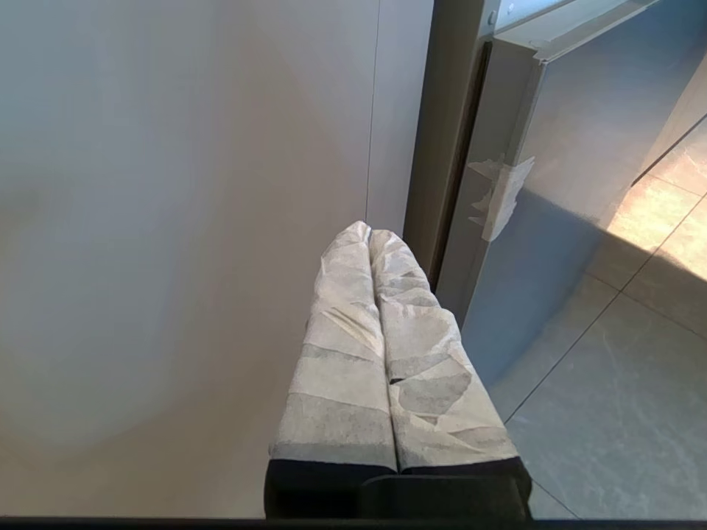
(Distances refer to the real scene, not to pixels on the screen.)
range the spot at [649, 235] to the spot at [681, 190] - 28.4cm.
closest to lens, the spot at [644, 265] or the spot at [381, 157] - The spot at [381, 157].
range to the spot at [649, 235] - 141.3cm.
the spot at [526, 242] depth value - 62.0cm.
